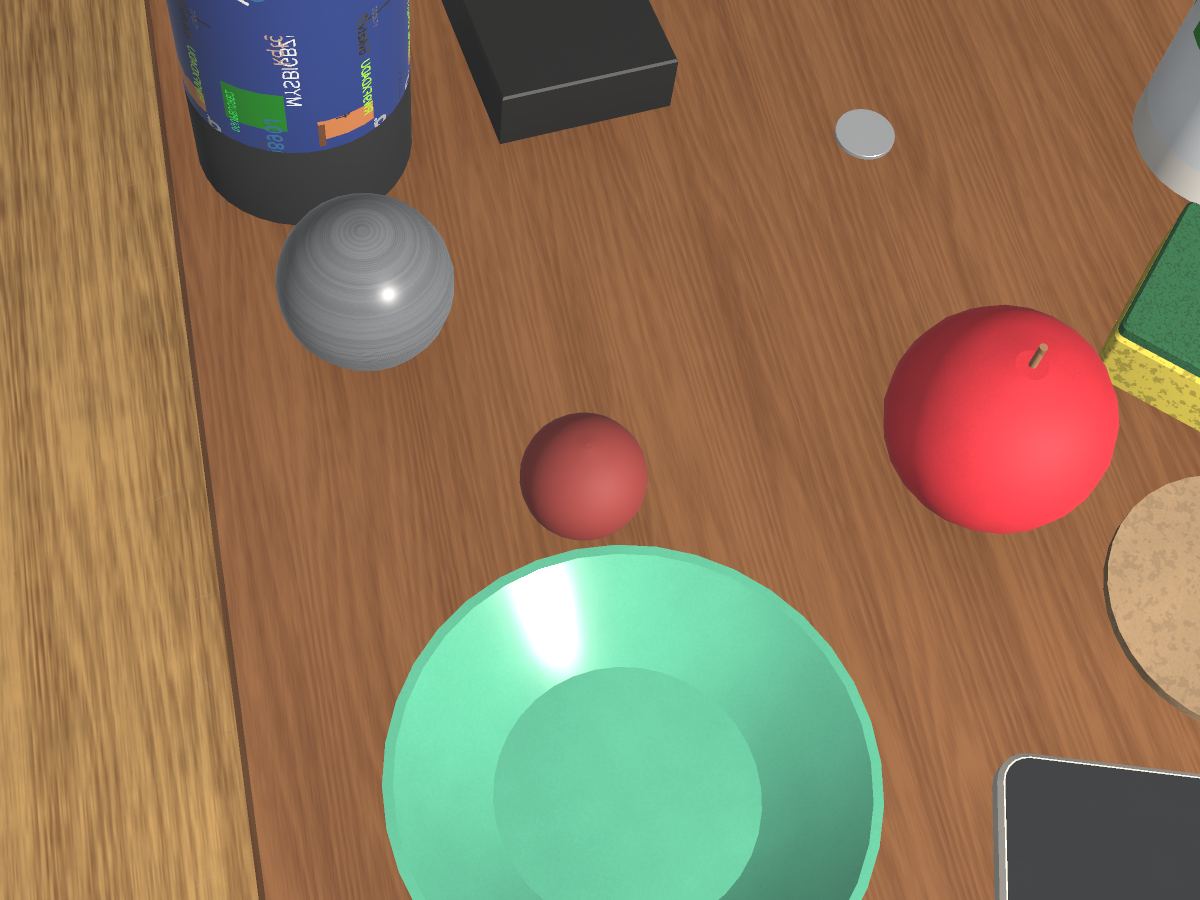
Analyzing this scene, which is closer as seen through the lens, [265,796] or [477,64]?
[265,796]

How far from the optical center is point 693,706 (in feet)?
1.618

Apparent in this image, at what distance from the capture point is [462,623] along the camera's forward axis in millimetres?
478

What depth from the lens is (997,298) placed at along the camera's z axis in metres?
0.579

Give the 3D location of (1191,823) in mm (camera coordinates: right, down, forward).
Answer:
(175, 111, 485)

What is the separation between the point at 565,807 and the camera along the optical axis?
0.475m

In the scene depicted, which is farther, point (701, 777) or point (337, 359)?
point (337, 359)

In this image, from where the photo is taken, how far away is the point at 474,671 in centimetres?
48.0

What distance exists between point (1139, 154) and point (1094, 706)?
224 millimetres

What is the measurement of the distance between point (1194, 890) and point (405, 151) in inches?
13.77

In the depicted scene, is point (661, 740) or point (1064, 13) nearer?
point (661, 740)

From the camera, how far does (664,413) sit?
54.5 cm

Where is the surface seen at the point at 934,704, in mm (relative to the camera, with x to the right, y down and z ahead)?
(103, 78, 504)

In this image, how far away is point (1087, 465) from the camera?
19.31 inches

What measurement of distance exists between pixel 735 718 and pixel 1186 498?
0.174 metres

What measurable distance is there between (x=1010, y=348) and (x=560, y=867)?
0.663 ft

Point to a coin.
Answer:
(864, 134)

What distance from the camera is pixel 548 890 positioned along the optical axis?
46.3 cm
